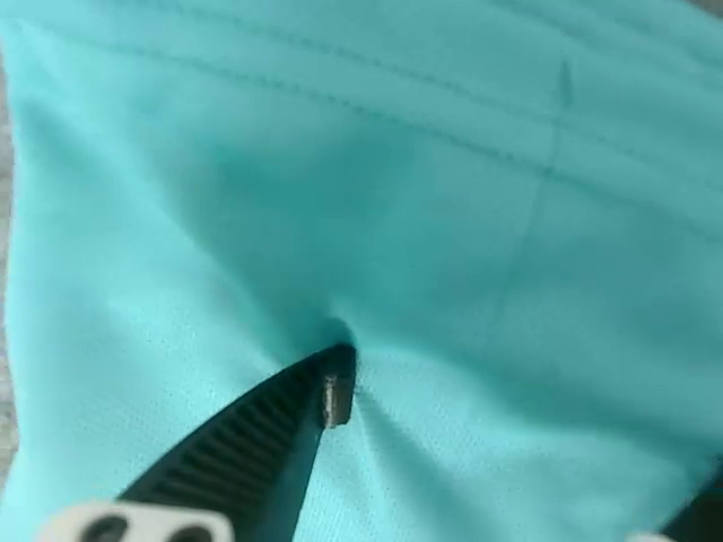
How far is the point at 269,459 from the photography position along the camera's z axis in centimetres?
9.1

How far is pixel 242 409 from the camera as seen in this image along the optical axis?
101 millimetres

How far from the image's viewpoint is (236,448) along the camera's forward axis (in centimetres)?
9.2

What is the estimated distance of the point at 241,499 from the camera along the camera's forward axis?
0.270ft

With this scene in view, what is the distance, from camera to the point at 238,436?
9.5cm
